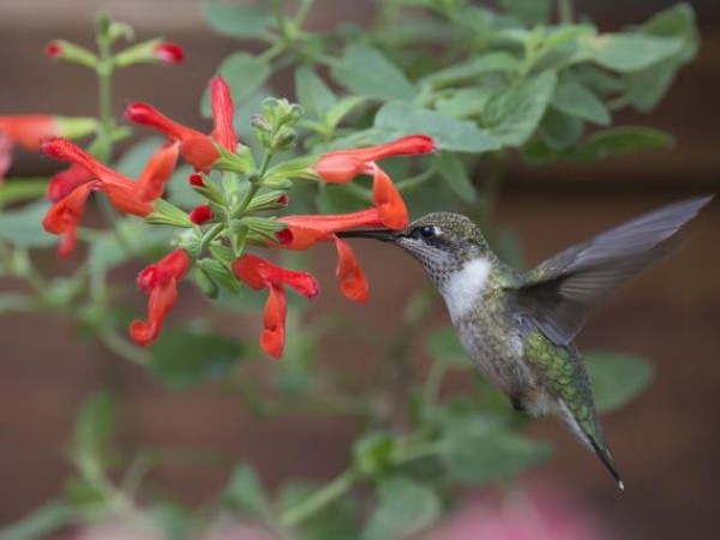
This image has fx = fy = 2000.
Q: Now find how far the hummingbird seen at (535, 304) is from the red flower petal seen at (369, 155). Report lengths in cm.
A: 7.5 centimetres.
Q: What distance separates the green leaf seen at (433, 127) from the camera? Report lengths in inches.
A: 18.0 inches.
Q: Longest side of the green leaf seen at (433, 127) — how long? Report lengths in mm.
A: 29 millimetres.
